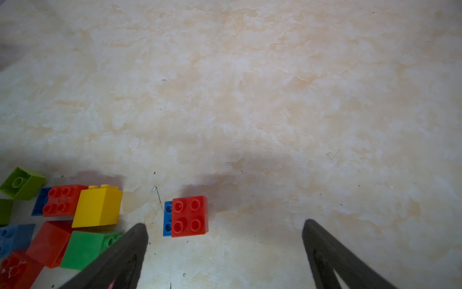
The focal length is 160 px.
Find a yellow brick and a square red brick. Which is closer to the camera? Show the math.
Yellow brick: pixel (97, 209), depth ≈ 18.7 cm
Square red brick: pixel (190, 216), depth ≈ 15.4 cm
Compare the depths: 15.4 < 18.7
Answer: square red brick
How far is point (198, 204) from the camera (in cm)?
15.5
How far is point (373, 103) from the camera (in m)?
0.25
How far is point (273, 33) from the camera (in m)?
0.32
